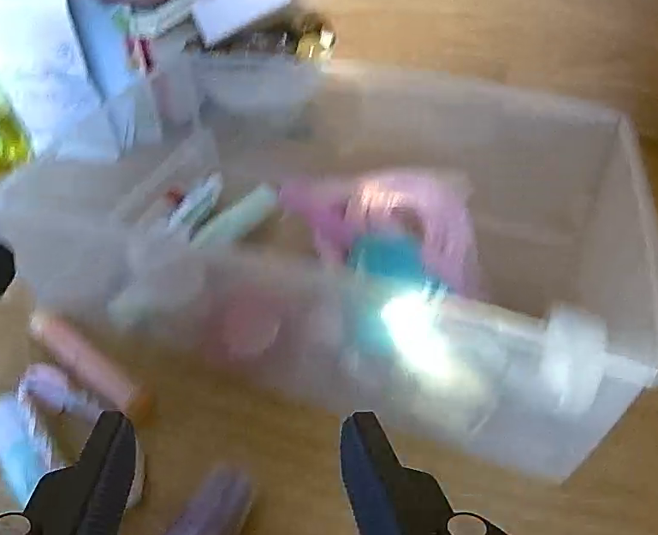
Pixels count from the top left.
Looking at this photo, what's the depth of the spot at pixel (186, 476)?
[A] 25.8 in [B] 7.1 in [C] 13.5 in [D] 3.7 in
[B]

Is the distance from the camera to the spot at pixel (157, 401) smaller than the distance from the camera to the spot at pixel (511, 34)?
[A] No [B] Yes
[B]

Compute the depth of the spot at pixel (73, 428) in camera coordinates.
[A] 2.7 in [B] 12.7 in [C] 4.6 in [D] 7.6 in
[D]

Need depth of the spot at pixel (618, 268) from the camera.
[A] 12.6 in [B] 7.4 in [C] 2.6 in [D] 4.4 in
[B]

Is the spot at pixel (614, 170) less than 14 in from the camera?
[A] No [B] Yes
[B]

dist the spot at pixel (229, 111) to the spot at pixel (186, 476)?
[A] 0.8 in [B] 1.8 in [C] 3.9 in [D] 8.5 in
[D]

